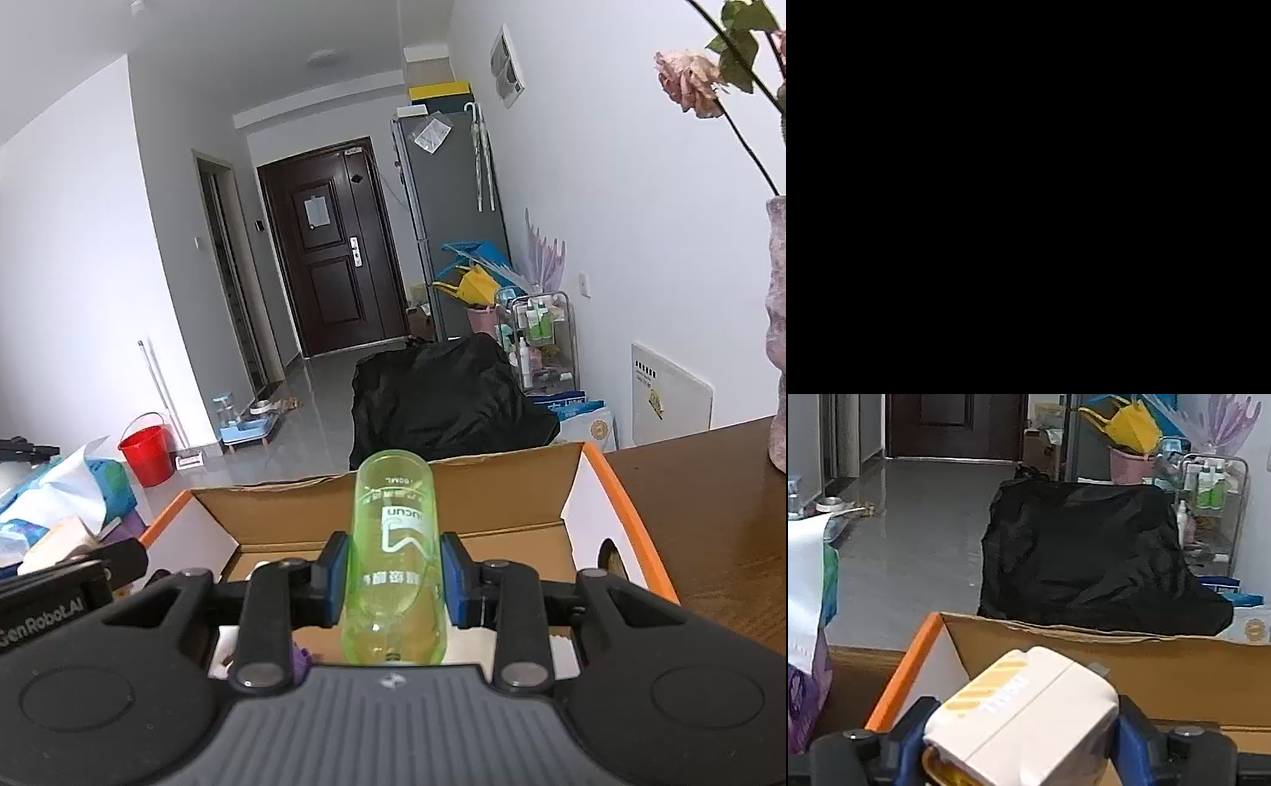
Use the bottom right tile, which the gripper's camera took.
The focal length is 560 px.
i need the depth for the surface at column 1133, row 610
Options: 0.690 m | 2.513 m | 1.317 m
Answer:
1.317 m
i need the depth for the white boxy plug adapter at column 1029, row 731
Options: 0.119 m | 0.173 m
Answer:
0.119 m
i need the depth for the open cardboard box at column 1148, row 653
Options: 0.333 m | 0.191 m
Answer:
0.333 m
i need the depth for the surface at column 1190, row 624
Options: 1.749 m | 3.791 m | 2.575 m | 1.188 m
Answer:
1.188 m
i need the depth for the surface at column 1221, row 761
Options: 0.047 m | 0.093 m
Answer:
0.093 m
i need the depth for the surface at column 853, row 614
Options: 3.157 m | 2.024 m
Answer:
2.024 m
